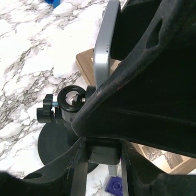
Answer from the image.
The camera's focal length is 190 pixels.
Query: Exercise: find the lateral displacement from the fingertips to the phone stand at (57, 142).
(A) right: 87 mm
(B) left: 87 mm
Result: (B)
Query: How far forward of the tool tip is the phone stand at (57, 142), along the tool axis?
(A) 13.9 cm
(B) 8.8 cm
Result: (B)
